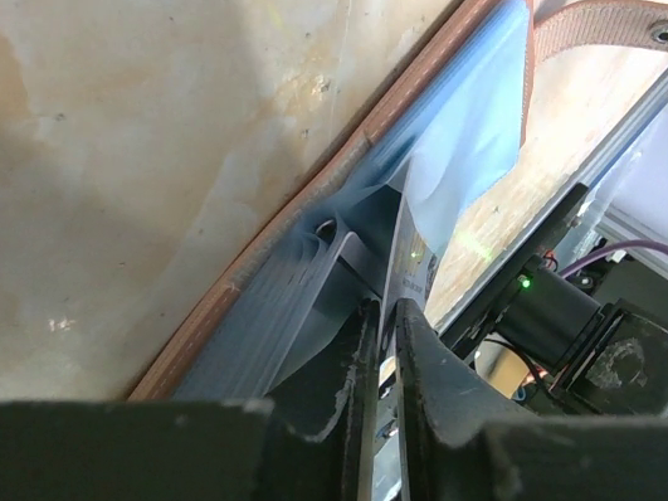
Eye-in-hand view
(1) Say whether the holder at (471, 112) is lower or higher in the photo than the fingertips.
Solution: Higher.
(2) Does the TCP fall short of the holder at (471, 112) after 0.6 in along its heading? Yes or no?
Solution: Yes.
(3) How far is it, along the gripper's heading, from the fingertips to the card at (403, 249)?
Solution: Approximately 10 mm.
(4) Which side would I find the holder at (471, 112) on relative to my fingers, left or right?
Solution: Right.
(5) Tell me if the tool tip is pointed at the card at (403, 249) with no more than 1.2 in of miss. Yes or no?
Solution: Yes.
